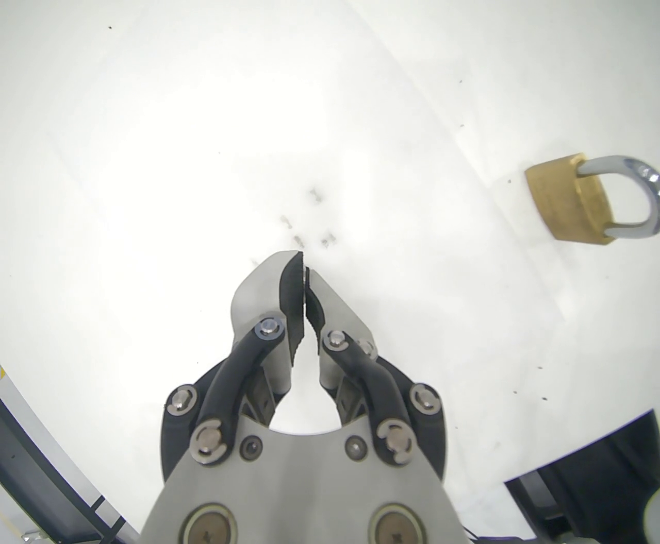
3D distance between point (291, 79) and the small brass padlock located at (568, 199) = 15.6 cm
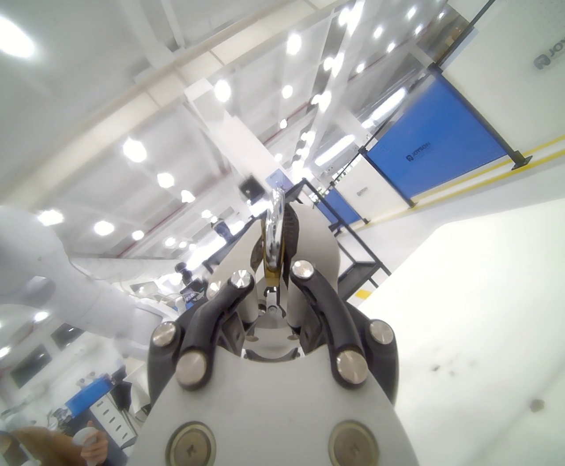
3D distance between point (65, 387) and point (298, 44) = 767.0 cm
